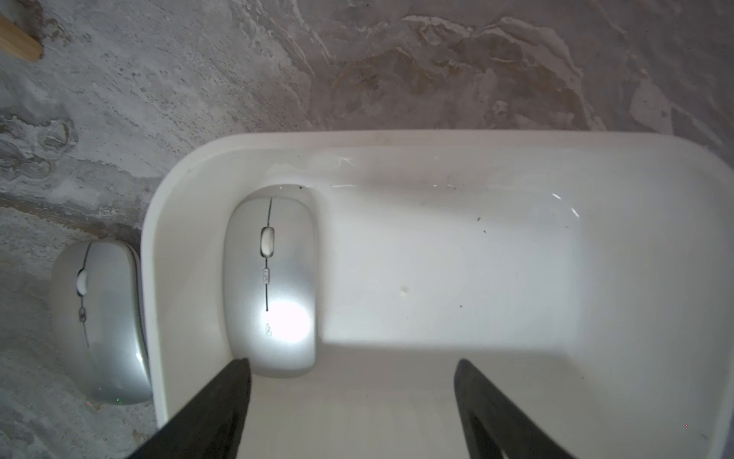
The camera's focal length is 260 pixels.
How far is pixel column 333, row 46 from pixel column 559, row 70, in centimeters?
13.7
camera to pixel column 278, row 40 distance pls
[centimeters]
16.0
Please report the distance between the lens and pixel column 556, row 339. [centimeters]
16.8
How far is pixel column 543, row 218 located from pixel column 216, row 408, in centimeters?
18.7
